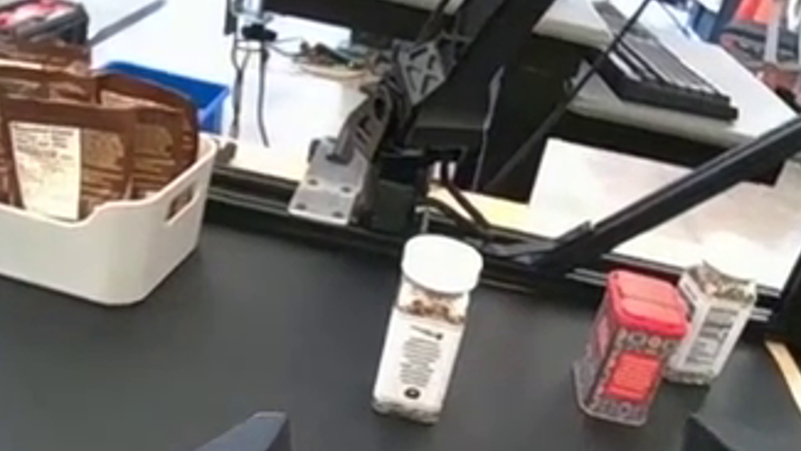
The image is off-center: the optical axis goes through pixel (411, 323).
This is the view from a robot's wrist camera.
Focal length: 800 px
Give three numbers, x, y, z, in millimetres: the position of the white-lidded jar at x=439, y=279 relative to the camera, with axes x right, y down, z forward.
(17, -25, 450)
